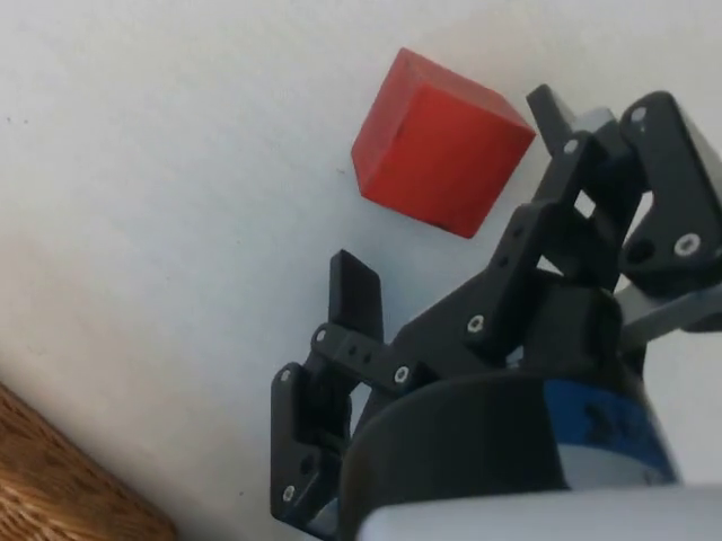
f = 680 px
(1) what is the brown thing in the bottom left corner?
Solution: it looks like the edge of something woven, maybe a wicker basket.
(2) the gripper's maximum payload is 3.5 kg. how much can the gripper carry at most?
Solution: the gripper can carry at most 3.5 kg.
(3) Not the pixel distance, the real one: how far is the cube located at (439, 145) from the spot at (431, 168)?
Solution: ~0.9 cm
(4) Which one is more in the foreground, the spot at (153, 347) or the spot at (392, 88)?
Solution: the spot at (392, 88)
(5) Which one is closer up, the cube located at (439, 145) or the spot at (443, 271)?
Solution: the cube located at (439, 145)
(6) The spot at (431, 168) vs the spot at (237, 466): is the first one farther from the camera? Return a boolean.
Solution: false
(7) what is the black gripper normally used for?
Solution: it's used for grabbing and holding objects so a robot can move them.
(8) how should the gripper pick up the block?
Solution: line the fingers up with two opposite sides of the block and close them gently until it's held firmly.
